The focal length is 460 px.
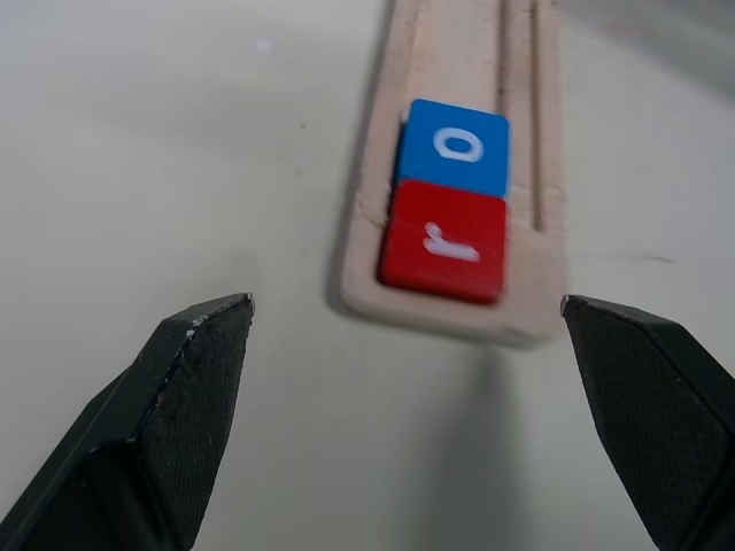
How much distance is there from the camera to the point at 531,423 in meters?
0.103

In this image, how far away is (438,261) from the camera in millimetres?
112

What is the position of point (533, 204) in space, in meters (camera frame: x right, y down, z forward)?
(0.046, -0.020, 0.126)

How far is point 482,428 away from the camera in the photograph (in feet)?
0.334

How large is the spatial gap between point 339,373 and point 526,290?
0.051 metres

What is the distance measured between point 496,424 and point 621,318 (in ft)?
0.123

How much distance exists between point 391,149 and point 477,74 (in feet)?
0.157

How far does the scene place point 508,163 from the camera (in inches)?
5.06

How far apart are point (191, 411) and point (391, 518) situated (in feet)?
0.158

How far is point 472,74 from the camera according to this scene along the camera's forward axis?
15.2cm

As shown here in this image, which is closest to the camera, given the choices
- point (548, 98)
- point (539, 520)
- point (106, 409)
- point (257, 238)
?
point (106, 409)

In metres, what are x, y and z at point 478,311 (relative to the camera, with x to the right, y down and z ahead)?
(0.027, 0.008, 0.110)

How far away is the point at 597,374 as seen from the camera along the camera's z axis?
8.7 cm

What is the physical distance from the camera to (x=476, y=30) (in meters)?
0.162

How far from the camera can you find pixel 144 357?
6.8 cm

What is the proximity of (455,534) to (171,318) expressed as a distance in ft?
0.228

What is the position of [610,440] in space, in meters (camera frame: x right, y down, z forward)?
(0.045, 0.030, 0.082)

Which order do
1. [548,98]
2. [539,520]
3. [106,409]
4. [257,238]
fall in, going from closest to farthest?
[106,409] → [539,520] → [257,238] → [548,98]

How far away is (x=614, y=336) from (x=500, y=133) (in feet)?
0.244

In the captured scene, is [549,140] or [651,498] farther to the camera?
[549,140]

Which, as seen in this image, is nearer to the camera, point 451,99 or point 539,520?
point 539,520

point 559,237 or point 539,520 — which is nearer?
point 539,520

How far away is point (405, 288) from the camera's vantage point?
112 millimetres
